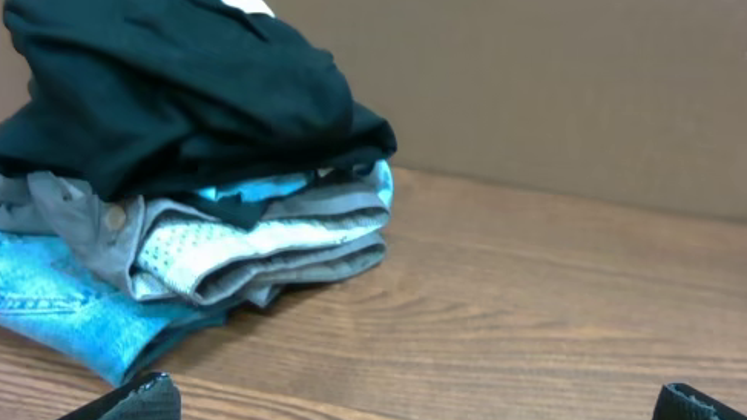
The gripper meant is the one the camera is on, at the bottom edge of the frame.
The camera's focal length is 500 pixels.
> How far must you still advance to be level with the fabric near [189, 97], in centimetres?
20.6
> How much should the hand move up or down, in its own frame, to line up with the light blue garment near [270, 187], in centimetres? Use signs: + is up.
-5.3
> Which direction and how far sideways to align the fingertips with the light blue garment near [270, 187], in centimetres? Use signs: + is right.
-10.2
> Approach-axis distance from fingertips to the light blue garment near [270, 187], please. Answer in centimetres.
24.5
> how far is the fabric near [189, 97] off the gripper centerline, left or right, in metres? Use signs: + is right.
-0.127
